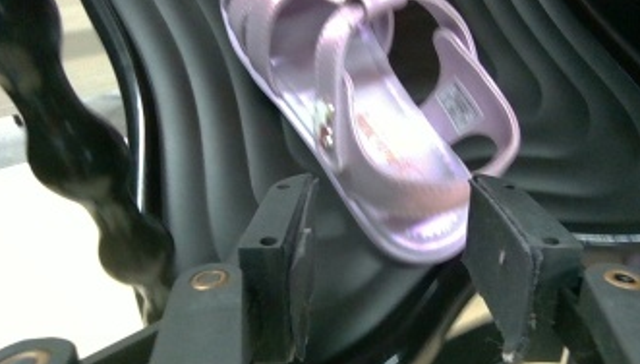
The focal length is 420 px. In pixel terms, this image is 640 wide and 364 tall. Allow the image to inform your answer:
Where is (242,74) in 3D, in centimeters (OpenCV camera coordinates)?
(-3.8, -5.3, 21.1)

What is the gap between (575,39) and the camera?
0.234 metres

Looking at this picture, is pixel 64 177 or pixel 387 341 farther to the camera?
pixel 387 341

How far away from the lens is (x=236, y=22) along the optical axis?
19.6 cm

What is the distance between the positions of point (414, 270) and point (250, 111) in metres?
0.106

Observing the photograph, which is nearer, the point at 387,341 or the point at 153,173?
the point at 387,341

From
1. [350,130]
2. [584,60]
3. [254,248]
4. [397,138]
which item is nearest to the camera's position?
[254,248]

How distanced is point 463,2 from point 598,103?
0.098 metres

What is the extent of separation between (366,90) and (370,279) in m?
0.082

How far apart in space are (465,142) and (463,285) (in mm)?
63

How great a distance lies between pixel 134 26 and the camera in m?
0.217

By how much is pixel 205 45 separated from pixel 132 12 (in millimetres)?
42

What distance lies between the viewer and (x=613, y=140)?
0.209 meters

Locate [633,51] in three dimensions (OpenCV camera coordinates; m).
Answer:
(0.178, -0.074, 0.223)

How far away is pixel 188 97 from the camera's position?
20.4 centimetres

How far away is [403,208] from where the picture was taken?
162 mm

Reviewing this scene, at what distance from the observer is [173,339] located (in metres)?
0.058

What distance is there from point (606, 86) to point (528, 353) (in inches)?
8.19

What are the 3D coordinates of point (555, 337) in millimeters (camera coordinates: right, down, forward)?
(44, 29, 74)

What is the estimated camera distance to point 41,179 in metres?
0.082

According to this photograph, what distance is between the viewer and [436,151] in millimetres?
172

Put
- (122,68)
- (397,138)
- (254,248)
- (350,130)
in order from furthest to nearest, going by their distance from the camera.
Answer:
1. (122,68)
2. (397,138)
3. (350,130)
4. (254,248)

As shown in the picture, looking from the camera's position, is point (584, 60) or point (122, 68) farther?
point (584, 60)
